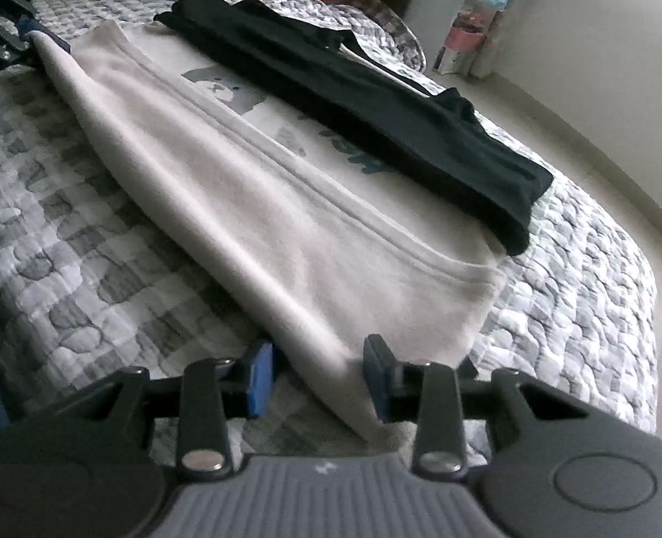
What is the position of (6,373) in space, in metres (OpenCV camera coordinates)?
(-0.143, 0.049, 0.131)

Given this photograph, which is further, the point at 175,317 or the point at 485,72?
the point at 485,72

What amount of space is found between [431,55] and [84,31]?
2.292ft

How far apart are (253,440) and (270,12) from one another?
43.8cm

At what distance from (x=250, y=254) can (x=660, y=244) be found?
2030mm

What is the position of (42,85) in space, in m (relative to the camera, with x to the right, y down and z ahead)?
(-0.230, -0.143, 0.236)

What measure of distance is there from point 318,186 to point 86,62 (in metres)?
0.228

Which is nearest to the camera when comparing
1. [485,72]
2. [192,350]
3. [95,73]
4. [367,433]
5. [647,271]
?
[367,433]

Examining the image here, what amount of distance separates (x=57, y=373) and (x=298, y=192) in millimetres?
155

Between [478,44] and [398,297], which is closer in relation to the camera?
[398,297]

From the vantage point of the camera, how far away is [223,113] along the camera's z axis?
250 millimetres

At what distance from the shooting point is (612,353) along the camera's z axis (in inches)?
8.82

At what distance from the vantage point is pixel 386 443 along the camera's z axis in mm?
133

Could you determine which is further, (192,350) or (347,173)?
(347,173)

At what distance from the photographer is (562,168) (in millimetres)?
1537

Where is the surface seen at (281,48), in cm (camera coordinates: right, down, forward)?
(-4.5, -20.2, 33.1)

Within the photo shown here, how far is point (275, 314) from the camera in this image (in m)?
0.146

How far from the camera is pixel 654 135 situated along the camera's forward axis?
56.29 inches

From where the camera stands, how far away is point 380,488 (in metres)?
0.051

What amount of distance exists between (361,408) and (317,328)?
0.113ft

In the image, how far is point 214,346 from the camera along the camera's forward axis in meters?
0.160

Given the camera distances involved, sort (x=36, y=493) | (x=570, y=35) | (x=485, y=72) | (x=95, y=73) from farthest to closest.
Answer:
(x=485, y=72) > (x=570, y=35) > (x=95, y=73) > (x=36, y=493)

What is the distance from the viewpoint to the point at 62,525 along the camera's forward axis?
0.118ft
